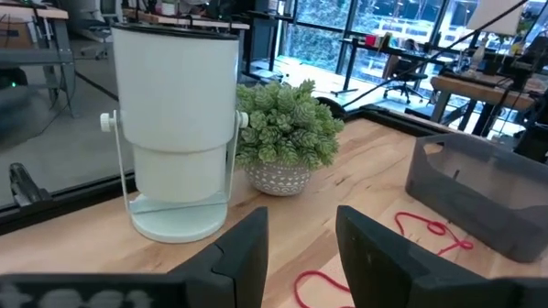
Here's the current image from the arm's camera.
How much farther forward along the gripper's pointing direction is the translucent grey bin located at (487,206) than the fingertips? No need to be exact.
=> 221 millimeters
Sideways distance, fingertips to the translucent grey bin? No need to be exact.
=> Right 241 millimeters
